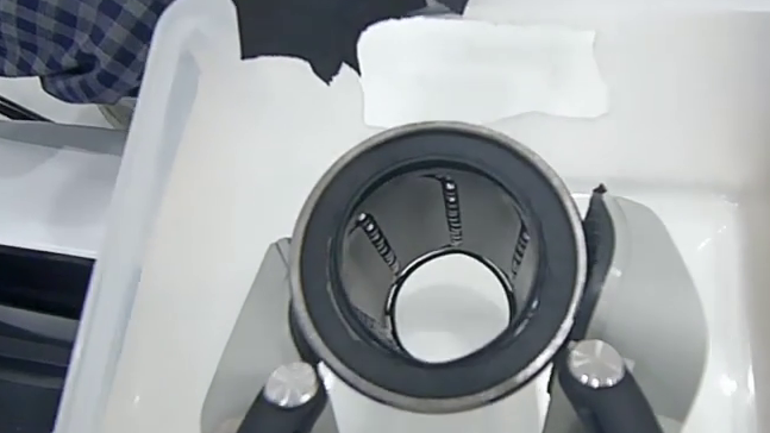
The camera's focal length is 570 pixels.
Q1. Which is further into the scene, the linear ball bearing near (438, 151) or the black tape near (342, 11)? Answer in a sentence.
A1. Between the linear ball bearing near (438, 151) and the black tape near (342, 11), the more distant from the lens is the black tape.

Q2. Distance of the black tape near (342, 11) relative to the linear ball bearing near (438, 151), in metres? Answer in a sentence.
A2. The direct distance between the linear ball bearing near (438, 151) and the black tape near (342, 11) works out to 0.060 m.

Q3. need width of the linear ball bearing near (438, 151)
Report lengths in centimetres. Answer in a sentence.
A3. Measured across, the linear ball bearing near (438, 151) comes to 5.3 cm.

